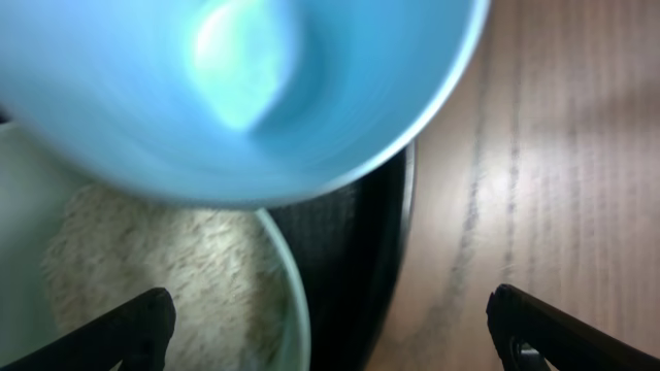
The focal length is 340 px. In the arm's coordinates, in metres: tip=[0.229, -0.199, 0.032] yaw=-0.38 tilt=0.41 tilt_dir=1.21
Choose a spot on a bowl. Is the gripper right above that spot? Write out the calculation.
Bowl: at (39, 181)
Where the gripper would land: (330, 266)
Error right in the picture ~ -0.107 m
Error up in the picture ~ 0.033 m
Picture right, in the arm's axes = (cos(yaw), sin(yaw)) = (cos(-0.38), sin(-0.38)) = (0.929, -0.371)
Picture up, in the arm's axes = (-sin(yaw), cos(yaw)) = (0.371, 0.929)
Move = error right * picture right + error up * picture up = -0.107 * (0.929, -0.371) + 0.033 * (0.371, 0.929) = (-0.087, 0.070) m
Goal = tip + move = (0.229, -0.199) + (-0.087, 0.070) = (0.142, -0.129) m
Length of the move = sqrt((-0.087)**2 + 0.070**2) = 0.112 m
Lined up (within 0.02 m)? 0.112 >= 0.02, so no
